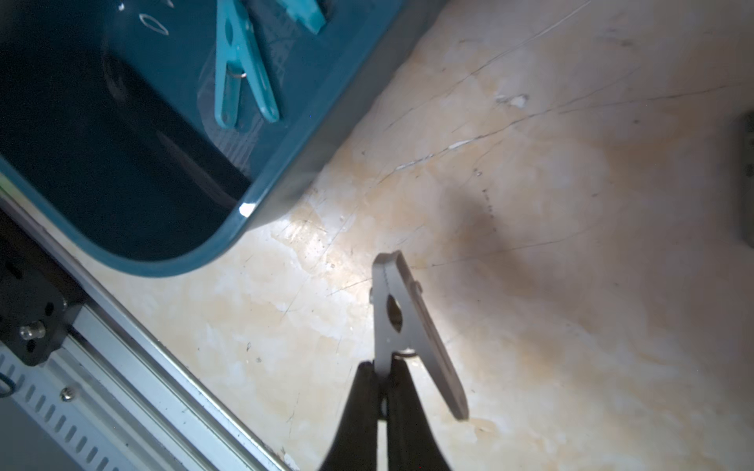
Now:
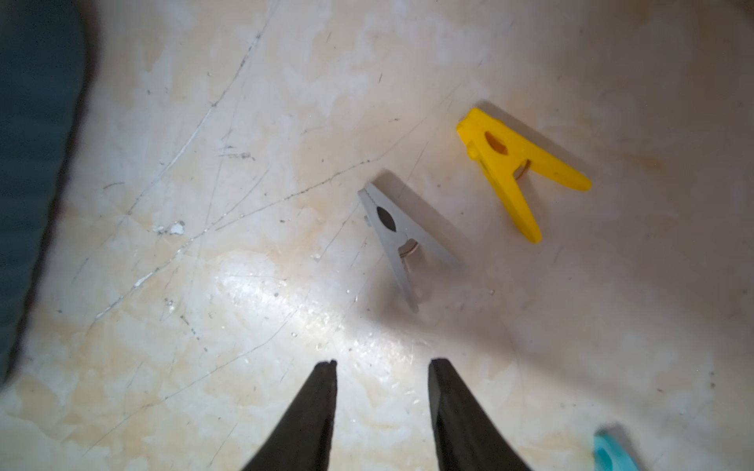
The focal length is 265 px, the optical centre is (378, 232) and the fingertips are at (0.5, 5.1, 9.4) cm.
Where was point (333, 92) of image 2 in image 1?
out of view
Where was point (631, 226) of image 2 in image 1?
out of view
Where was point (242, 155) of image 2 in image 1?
[622, 41]
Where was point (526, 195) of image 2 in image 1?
out of view
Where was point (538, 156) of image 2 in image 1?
out of view
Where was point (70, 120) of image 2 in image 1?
out of view
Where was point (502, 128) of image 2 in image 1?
out of view
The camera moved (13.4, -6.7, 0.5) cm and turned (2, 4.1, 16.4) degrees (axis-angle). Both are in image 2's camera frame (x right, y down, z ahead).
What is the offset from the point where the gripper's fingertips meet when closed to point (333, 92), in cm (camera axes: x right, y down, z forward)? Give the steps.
Match in image 1: out of view, so can't triangulate
Depth by eye ~ 11.4 cm
Right of the camera ~ -1.9 cm
Down from the camera ~ -5.7 cm
Offset = (right, down, depth) - fingertips = (-1.9, -5.7, 11.4) - (0.5, 5.1, 9.4) = (-2.4, -10.8, 2.0) cm
Between the fingers? no
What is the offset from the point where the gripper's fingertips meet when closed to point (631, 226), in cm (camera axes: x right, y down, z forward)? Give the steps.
Match in image 1: out of view, so can't triangulate
Depth by eye ~ 11.5 cm
Right of the camera = (x - centre x) * depth / focal length = (631 - 378) * 11.5 / 265 = 11.0 cm
Down from the camera = (y - centre y) * depth / focal length = (226 - 232) * 11.5 / 265 = -0.3 cm
Offset = (right, down, depth) - fingertips = (11.0, -0.3, 11.5) - (0.5, 5.1, 9.4) = (10.5, -5.4, 2.1) cm
Between the fingers? no
